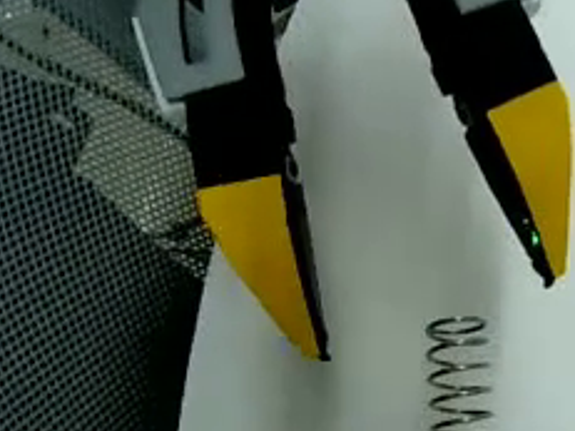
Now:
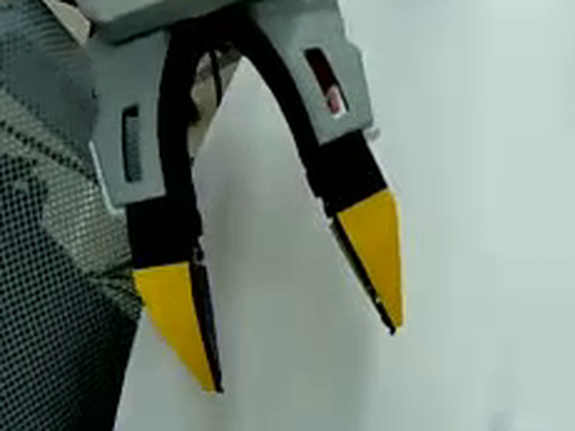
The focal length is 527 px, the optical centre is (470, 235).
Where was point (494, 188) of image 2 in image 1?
out of view
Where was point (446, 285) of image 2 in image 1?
out of view
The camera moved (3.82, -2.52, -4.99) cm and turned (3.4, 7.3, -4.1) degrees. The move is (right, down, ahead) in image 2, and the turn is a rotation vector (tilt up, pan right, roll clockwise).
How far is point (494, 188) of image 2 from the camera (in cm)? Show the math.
In image 1: out of view, so can't triangulate
Estimated depth ≈ 30.5 cm
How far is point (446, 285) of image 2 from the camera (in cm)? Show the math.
In image 1: out of view, so can't triangulate
Estimated depth ≈ 27.4 cm
